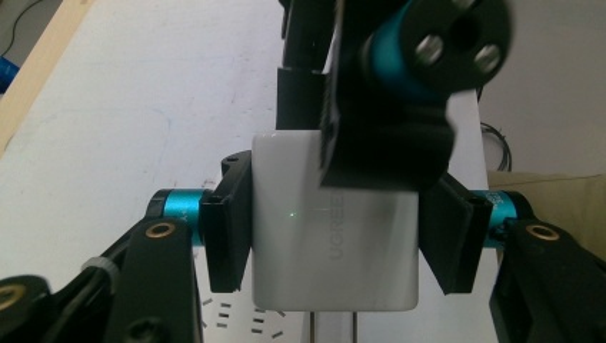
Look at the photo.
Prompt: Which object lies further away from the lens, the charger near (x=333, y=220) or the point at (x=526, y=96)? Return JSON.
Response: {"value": "point at (x=526, y=96)"}

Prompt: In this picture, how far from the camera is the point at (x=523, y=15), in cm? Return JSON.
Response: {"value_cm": 106.3}

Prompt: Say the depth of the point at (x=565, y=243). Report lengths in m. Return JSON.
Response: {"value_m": 0.068}

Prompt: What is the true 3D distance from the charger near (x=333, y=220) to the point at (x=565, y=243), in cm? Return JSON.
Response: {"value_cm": 5.4}

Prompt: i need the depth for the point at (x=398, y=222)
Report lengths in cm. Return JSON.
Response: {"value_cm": 9.0}

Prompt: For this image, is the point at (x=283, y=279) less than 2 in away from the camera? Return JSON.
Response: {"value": false}

